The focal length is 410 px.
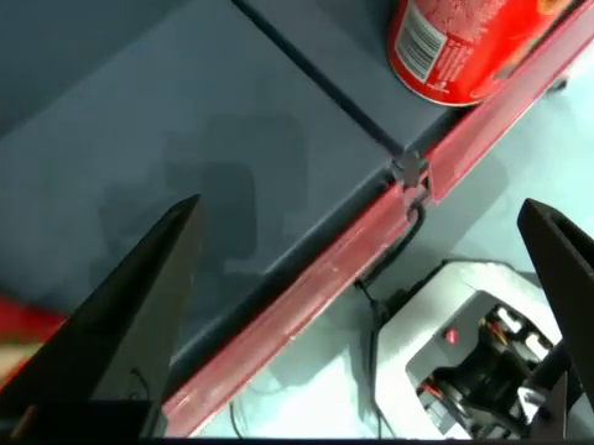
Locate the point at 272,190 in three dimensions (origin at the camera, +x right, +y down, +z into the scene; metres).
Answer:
(-0.011, -0.015, 0.198)

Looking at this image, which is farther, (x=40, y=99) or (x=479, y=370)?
(x=479, y=370)

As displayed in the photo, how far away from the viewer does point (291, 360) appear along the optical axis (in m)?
1.045

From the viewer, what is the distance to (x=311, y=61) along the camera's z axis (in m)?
0.213

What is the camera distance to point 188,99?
0.691 ft

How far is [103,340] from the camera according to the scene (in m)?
0.078

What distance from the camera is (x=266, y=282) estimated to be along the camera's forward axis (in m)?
0.189

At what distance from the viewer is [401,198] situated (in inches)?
8.15

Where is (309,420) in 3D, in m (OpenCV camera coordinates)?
(0.033, 0.504, 1.026)

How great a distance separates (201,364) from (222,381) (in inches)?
0.70

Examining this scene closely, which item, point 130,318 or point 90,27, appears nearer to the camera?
point 130,318

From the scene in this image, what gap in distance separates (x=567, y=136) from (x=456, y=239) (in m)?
0.496

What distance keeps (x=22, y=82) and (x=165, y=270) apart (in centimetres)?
17.7

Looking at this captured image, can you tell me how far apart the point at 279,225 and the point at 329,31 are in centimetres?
10.8

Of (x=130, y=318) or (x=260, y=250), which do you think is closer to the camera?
(x=130, y=318)

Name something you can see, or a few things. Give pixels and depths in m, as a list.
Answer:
- red lip (311, 309): 0.212 m

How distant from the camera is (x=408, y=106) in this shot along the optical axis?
0.674ft

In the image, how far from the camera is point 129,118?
0.209 m
